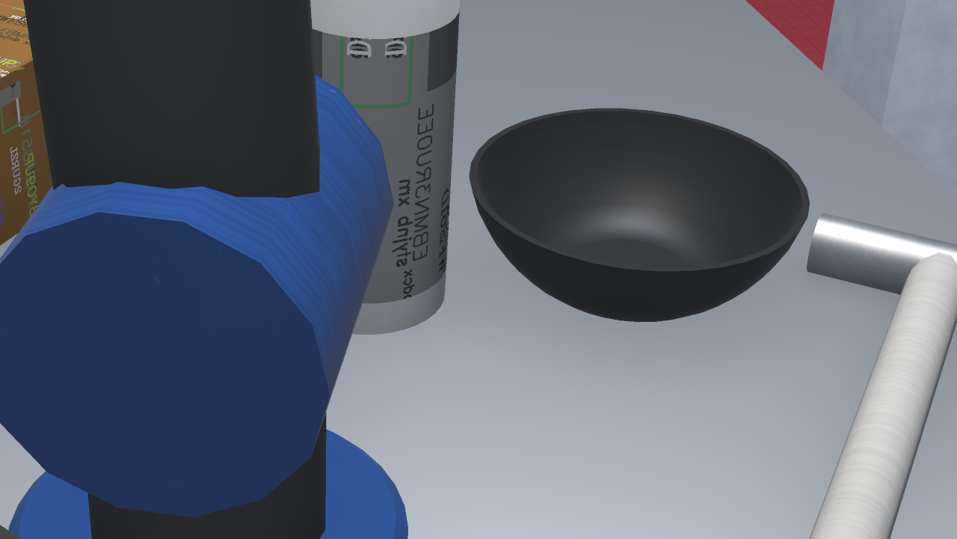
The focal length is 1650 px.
the bowl at pixel 636,209 depth estimate	75 cm
distance from camera to point 341,267	44 cm
Euclidean distance point 561,12 to the bowl at pixel 636,209	26 cm
point 109,478 / point 295,394 distance	6 cm
closest to lens, point 295,394 or point 20,138	point 295,394
camera range gap point 561,12 over point 109,478	53 cm
sensor-to-point 122,538 distance	48 cm
